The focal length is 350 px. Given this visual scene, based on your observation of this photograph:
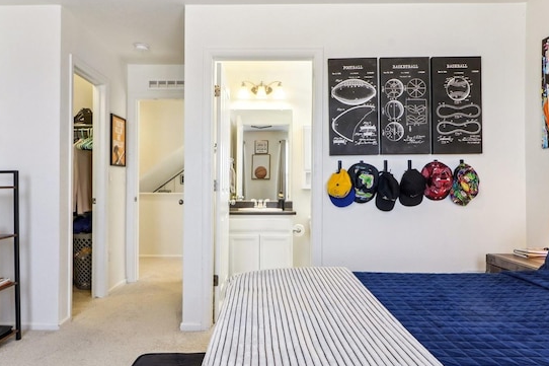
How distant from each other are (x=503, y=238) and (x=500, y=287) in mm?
1401

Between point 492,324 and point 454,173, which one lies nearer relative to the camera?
point 492,324

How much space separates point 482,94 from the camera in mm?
2627

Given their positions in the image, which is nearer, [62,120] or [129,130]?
[62,120]

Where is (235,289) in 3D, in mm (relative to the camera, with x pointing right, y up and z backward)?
(-153, -415, -1373)

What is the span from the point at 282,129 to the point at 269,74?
1.99 ft

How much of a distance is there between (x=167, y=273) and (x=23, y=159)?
7.27 feet

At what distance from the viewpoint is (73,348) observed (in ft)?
7.61

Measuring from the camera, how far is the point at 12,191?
2618 millimetres

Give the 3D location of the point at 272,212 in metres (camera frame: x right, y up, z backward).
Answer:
(-0.02, -0.29, -3.50)

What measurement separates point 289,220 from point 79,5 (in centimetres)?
248

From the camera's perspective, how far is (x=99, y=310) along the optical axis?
3.02 m

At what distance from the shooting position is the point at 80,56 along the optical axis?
9.63ft

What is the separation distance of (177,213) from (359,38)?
3.69 metres

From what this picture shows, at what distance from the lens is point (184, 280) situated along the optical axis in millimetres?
2632

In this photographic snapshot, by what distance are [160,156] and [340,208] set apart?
3.76 m

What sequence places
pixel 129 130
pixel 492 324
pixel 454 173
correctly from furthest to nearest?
1. pixel 129 130
2. pixel 454 173
3. pixel 492 324

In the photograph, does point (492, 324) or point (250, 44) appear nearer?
point (492, 324)

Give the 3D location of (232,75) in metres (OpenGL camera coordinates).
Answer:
(-0.46, 1.18, -3.88)

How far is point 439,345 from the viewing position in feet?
2.94

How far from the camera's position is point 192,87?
264 centimetres

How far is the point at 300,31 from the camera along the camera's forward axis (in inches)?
104

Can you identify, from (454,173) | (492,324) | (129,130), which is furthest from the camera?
(129,130)
